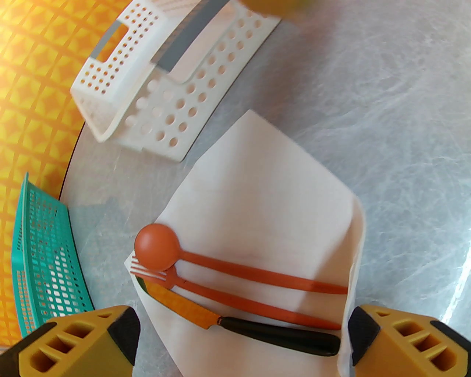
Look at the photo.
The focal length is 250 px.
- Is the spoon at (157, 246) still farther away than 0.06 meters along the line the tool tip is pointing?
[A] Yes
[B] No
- [A]
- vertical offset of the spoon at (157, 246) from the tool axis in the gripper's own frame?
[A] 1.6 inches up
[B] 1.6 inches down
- [B]
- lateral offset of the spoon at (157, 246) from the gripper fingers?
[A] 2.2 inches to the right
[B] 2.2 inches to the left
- [B]
